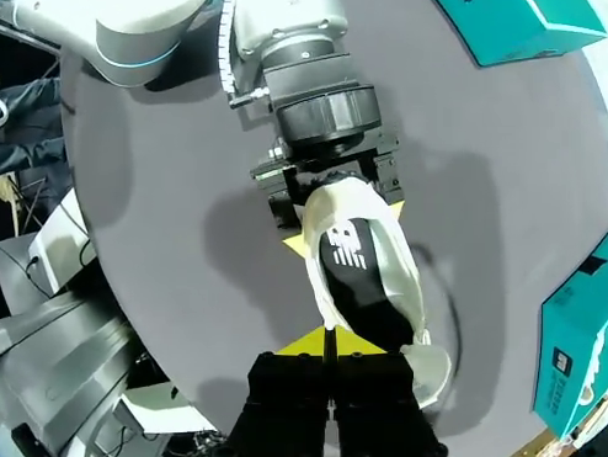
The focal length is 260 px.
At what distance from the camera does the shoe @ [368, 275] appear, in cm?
25.6 cm.
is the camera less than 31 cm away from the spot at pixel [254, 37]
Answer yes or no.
Yes.
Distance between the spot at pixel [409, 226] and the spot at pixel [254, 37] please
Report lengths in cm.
25.1 cm.
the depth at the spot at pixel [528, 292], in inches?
11.5 in.
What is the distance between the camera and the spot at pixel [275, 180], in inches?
8.7 in.
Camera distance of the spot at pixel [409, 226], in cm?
28.6 cm.
